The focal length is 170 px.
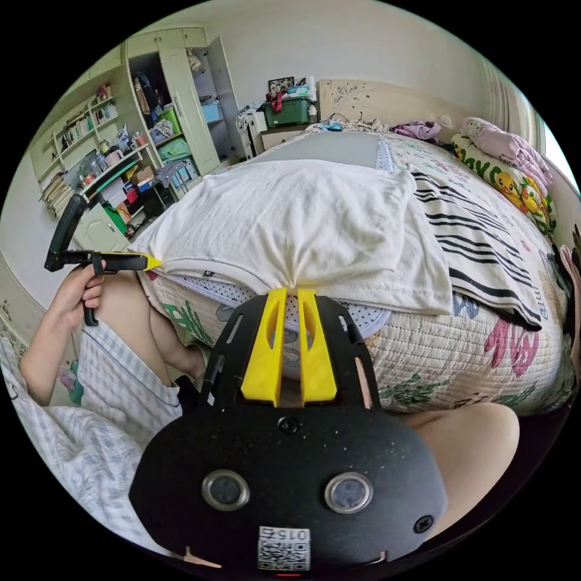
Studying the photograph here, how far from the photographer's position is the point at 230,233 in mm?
242

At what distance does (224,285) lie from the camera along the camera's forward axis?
0.226m

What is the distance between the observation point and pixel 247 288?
217 millimetres

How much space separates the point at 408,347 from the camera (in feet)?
0.555

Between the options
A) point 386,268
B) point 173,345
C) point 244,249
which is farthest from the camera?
point 173,345

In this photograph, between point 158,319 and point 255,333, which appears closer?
point 255,333

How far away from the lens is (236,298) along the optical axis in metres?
0.221

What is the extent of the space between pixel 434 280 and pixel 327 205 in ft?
0.591

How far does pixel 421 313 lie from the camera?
16.1cm

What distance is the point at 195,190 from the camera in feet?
1.225

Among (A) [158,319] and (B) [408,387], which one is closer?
(B) [408,387]

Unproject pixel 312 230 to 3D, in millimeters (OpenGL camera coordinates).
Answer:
(29, 85, -215)

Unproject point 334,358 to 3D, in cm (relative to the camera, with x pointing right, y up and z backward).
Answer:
(1.9, -2.8, -7.2)

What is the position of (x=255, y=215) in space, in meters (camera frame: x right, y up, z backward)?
(-0.057, 0.127, -0.252)

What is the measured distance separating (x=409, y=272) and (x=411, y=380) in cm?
15.3

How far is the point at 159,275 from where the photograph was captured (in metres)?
0.295

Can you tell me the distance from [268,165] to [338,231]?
308 mm

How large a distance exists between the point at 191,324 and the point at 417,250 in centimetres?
43.1

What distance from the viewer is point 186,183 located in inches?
71.50

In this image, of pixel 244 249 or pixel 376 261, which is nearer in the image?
pixel 376 261

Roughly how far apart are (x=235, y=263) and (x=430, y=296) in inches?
9.63

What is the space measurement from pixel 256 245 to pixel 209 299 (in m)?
0.118

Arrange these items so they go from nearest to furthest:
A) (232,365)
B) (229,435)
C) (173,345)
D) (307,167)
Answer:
1. (229,435)
2. (232,365)
3. (307,167)
4. (173,345)
